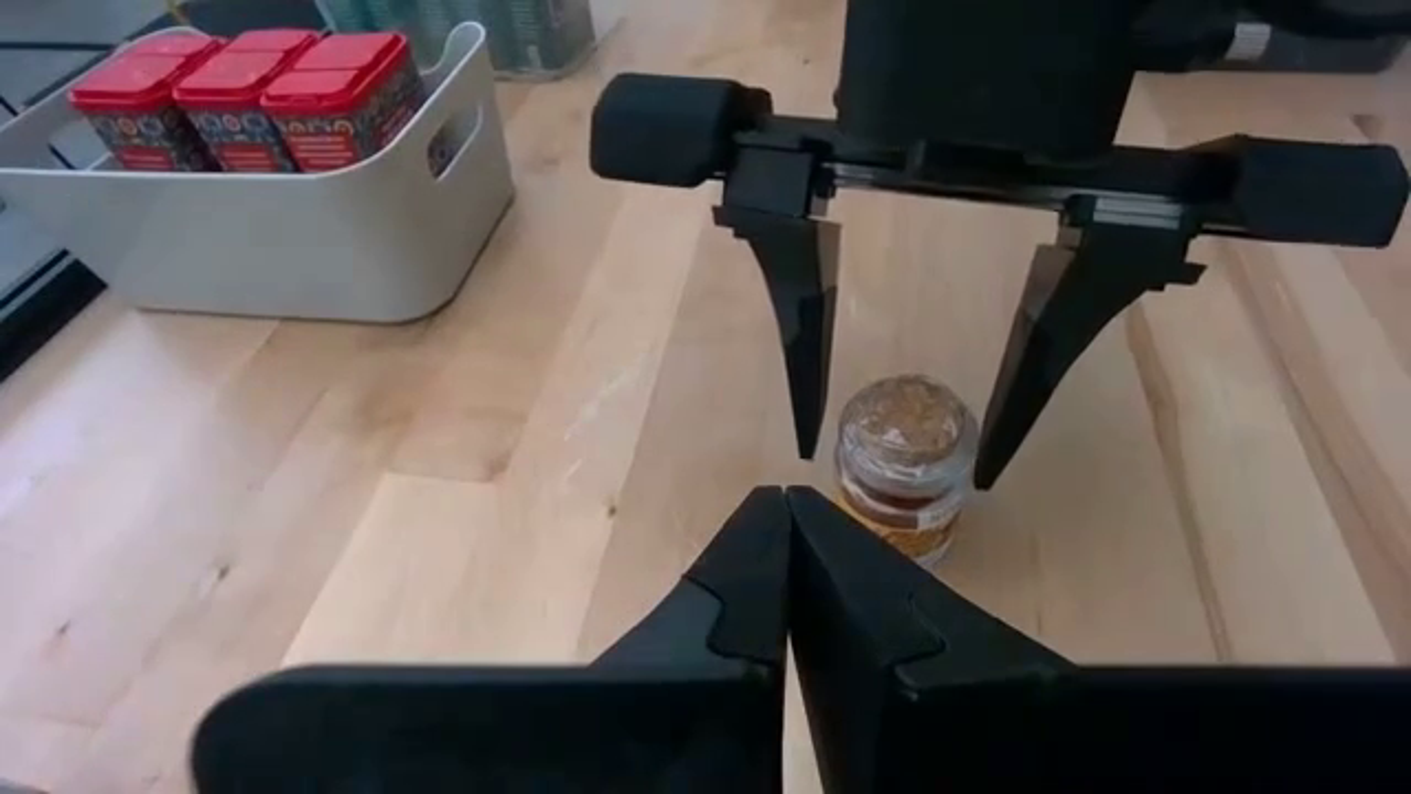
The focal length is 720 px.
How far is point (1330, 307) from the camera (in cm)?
28.7
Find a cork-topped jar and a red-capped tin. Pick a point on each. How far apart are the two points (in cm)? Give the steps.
Cork-topped jar: pixel (909, 431), depth ≈ 19.5 cm
Red-capped tin: pixel (340, 102), depth ≈ 29.7 cm
Gap in the image plane ≈ 24.8 cm
Depth gap = 29.7 − 19.5 = 10.2 cm
Distance = √(gap in the image plane² + depth gap²) = √(24.8² + 10.2²) = 26.8 cm
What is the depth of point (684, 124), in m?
0.18
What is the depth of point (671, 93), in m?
0.18
